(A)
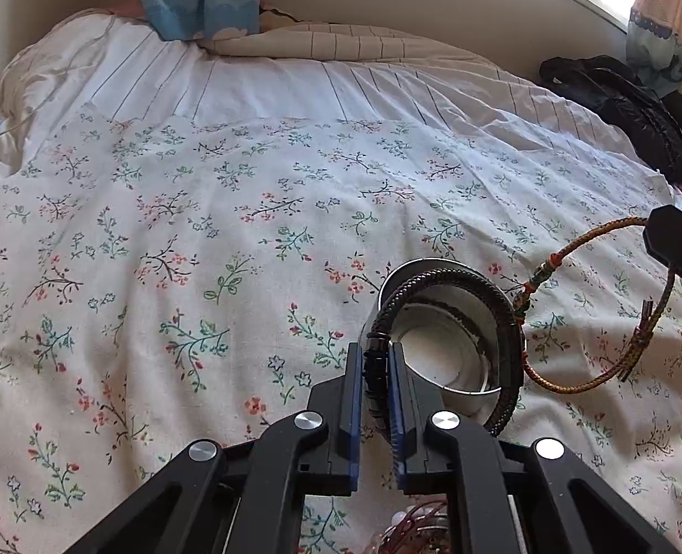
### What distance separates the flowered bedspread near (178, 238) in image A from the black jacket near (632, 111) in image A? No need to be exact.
About 107 centimetres.

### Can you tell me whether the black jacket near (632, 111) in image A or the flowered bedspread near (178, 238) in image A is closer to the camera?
The flowered bedspread.

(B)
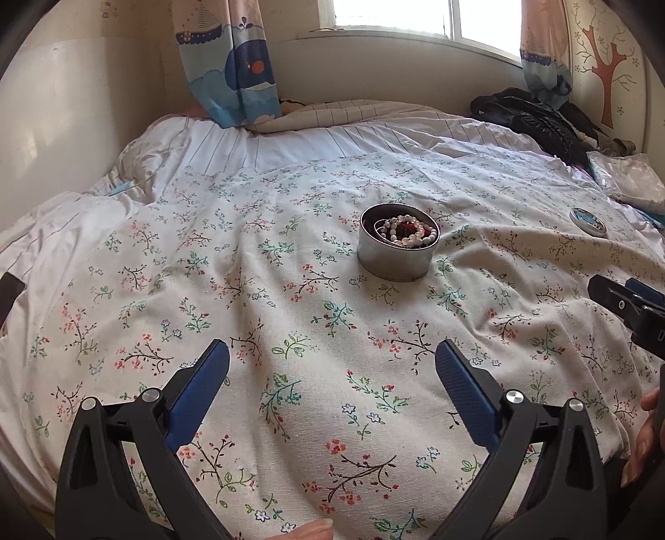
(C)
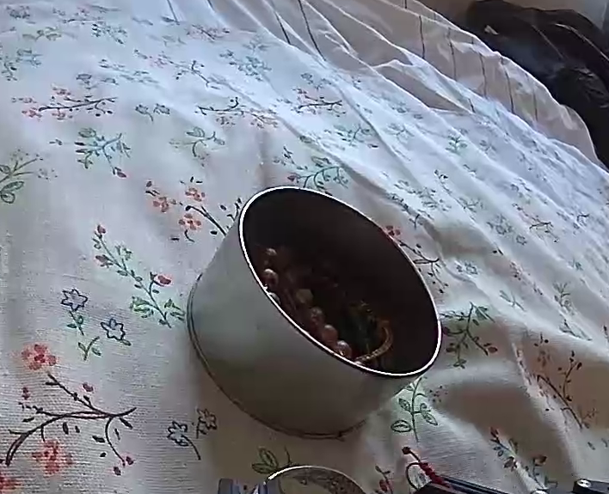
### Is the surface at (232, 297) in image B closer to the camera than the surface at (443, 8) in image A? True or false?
True.

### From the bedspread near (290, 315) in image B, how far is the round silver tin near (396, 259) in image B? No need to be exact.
About 13 centimetres.

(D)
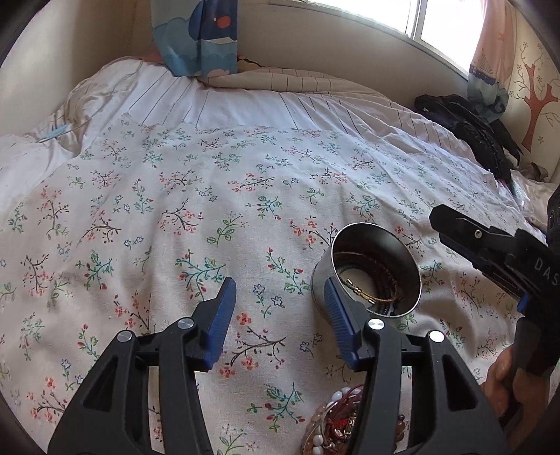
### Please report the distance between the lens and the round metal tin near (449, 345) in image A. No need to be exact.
About 23 centimetres.

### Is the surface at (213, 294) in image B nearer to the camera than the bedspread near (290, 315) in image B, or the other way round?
The bedspread near (290, 315) in image B.

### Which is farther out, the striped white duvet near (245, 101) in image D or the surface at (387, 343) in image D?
The striped white duvet near (245, 101) in image D.

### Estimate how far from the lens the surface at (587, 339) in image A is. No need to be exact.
About 21 centimetres.

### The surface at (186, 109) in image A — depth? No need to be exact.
About 46 centimetres.

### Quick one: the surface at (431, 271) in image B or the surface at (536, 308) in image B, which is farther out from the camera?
The surface at (431, 271) in image B.

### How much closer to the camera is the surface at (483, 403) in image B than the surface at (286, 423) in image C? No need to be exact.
14 centimetres.

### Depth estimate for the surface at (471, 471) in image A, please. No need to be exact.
About 6 centimetres.

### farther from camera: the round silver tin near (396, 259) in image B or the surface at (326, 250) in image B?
The surface at (326, 250) in image B.

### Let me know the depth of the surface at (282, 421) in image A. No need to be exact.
About 8 centimetres.

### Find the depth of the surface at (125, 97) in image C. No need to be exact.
About 30 centimetres.

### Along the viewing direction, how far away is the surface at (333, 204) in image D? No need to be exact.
About 27 centimetres.

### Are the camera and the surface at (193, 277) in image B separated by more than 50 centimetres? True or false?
False.

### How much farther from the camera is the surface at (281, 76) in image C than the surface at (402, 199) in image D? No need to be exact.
18 centimetres.

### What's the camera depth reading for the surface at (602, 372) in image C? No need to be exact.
About 29 centimetres.

